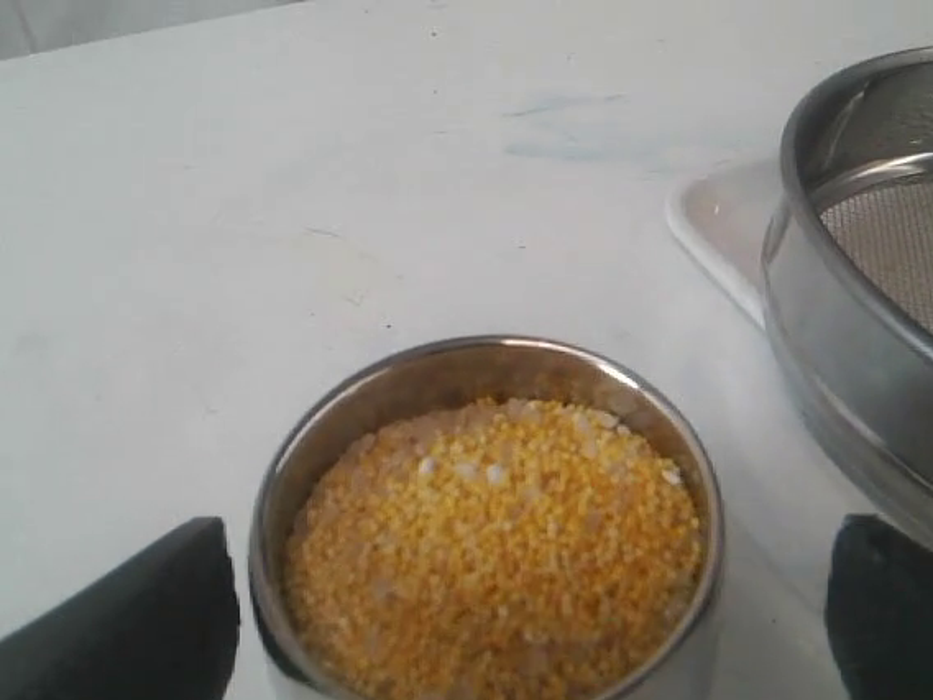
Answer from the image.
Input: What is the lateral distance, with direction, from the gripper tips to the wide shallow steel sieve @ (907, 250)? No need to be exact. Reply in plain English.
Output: Roughly 13 cm right.
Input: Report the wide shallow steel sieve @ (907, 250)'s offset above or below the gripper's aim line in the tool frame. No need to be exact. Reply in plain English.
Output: The wide shallow steel sieve @ (907, 250) is 1 cm up.
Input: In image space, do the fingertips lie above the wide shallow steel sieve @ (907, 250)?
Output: No.
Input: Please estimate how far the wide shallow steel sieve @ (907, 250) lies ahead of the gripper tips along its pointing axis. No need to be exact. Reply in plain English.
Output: Looks like 17 cm.
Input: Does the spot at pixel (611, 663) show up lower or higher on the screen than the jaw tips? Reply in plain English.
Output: The spot at pixel (611, 663) is lower in the photo.
